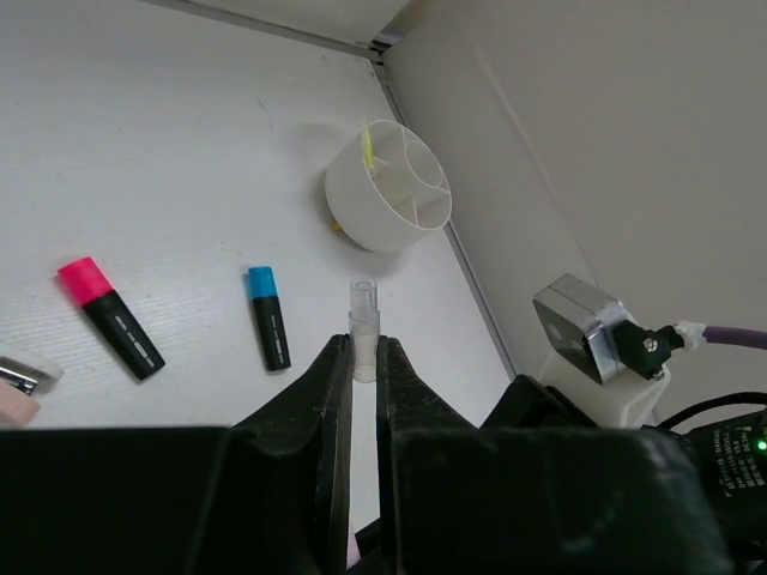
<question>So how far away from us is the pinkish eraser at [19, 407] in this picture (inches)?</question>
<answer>Roughly 11.8 inches.</answer>
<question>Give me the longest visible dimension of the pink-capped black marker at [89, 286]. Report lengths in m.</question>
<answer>Roughly 0.103 metres.</answer>
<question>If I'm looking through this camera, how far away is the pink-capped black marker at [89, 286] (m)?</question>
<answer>Roughly 0.357 metres.</answer>
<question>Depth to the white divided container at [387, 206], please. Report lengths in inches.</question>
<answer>Roughly 20.3 inches.</answer>
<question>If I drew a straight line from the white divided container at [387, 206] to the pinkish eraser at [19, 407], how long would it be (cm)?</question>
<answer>Roughly 36.3 centimetres.</answer>
